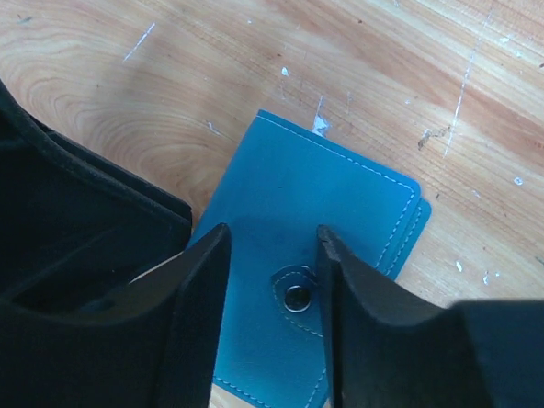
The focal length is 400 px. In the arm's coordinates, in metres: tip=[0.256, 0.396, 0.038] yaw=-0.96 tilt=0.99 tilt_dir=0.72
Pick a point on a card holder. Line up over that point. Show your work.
Card holder: pixel (300, 183)
Spot straight below the gripper: (274, 237)
Error right in the image ≈ 0.010 m
Error up in the image ≈ 0.020 m
Image right, in the arm's axes = (cos(yaw), sin(yaw)) = (cos(-0.96), sin(-0.96)) = (0.574, -0.819)
Image up, in the arm's axes = (-sin(yaw), cos(yaw)) = (0.819, 0.574)
Move = error right × image right + error up × image up = 0.010 × (0.574, -0.819) + 0.020 × (0.819, 0.574) = (0.022, 0.003) m
New position = tip + move = (0.256, 0.396) + (0.022, 0.003) = (0.278, 0.399) m
Length of the move = √(0.022² + 0.003²) = 0.022 m
Lined up already (within 0.02 m)? 0.022 ≥ 0.02, so no
